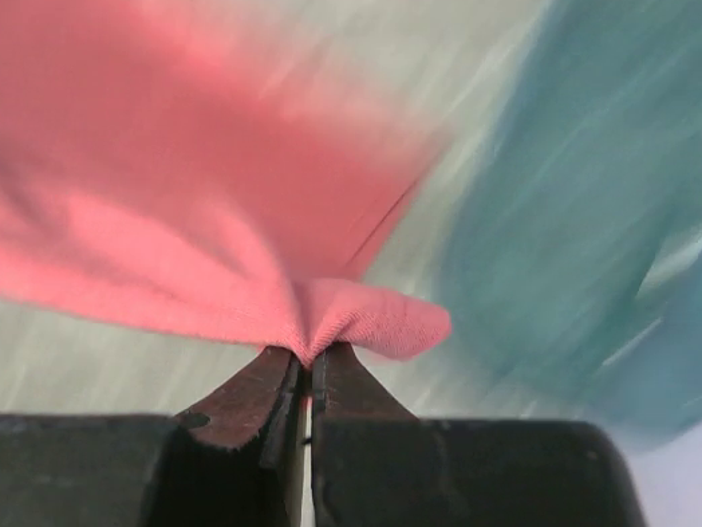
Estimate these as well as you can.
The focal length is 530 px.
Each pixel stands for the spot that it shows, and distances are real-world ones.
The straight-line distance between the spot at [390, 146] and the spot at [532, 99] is 13.1 centimeters.
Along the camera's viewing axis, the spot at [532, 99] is 45.7 centimeters out.
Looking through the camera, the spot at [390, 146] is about 44.9 centimeters away.
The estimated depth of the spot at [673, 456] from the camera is 42.0 centimeters.
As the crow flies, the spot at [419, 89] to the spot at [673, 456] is 35.8 centimeters.
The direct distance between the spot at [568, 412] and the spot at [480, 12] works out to 35.4 centimeters.
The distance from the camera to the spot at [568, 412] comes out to 47.0 centimeters.
